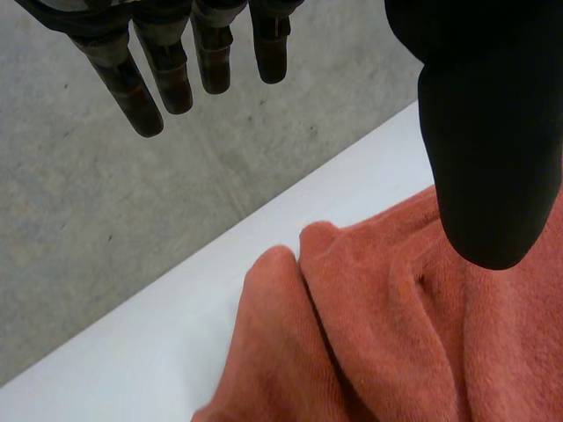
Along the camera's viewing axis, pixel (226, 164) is 61 cm out.
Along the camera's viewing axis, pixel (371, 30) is 74 cm out.
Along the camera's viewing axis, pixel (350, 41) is 71 cm out.
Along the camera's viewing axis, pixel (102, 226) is 51 cm out.
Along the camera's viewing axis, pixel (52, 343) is 50 cm out.
